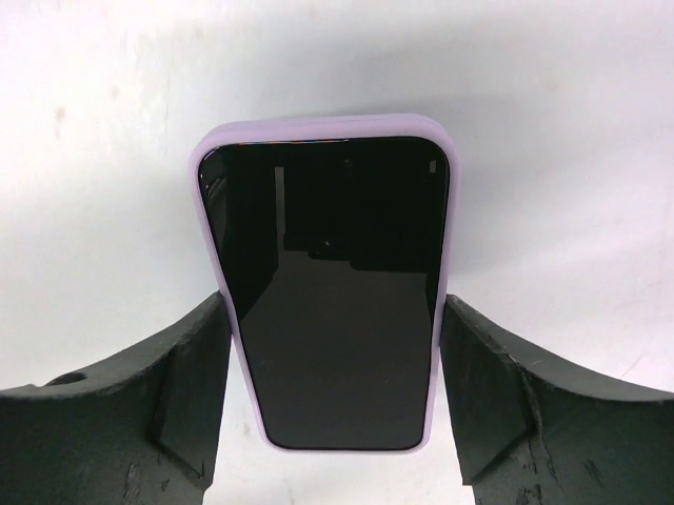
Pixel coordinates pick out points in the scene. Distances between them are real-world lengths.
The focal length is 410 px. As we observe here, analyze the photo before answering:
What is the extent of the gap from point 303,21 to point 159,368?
0.400 feet

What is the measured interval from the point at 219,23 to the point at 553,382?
0.144 m

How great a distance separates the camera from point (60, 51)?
0.133 meters

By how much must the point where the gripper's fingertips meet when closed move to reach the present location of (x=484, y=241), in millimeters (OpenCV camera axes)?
(67, -23, 39)

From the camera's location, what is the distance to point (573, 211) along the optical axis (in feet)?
0.627

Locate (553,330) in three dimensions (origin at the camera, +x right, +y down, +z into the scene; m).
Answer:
(0.112, 0.040, 0.217)

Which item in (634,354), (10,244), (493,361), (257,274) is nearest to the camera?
(493,361)

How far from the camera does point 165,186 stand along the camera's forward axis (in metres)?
0.155

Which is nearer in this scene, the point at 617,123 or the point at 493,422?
the point at 493,422

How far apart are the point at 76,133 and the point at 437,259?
0.131 m

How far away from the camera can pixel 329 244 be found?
12.0 cm

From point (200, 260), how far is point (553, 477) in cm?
14.1

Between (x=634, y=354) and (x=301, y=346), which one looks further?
(x=634, y=354)

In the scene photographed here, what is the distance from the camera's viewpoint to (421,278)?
12.5 centimetres

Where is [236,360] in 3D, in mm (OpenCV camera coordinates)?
(-48, 48, 189)

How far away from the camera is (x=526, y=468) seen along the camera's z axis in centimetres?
7.8

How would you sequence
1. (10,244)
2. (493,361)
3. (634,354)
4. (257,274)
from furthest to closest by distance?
(634,354) → (10,244) → (257,274) → (493,361)

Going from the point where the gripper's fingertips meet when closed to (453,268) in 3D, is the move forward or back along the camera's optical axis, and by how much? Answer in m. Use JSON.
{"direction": "forward", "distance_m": 0.041}

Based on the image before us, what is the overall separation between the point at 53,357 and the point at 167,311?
5.3 cm

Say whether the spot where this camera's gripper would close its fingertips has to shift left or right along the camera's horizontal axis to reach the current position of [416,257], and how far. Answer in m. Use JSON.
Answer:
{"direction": "right", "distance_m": 0.023}

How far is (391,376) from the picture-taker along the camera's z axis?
14.7cm

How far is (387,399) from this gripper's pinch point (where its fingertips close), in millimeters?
41

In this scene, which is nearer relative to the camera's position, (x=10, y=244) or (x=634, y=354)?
(x=10, y=244)

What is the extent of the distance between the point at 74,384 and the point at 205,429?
48mm

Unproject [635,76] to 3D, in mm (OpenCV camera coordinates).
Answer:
(123, -75, 171)

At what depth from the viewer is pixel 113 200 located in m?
0.153

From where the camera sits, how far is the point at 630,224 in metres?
0.200
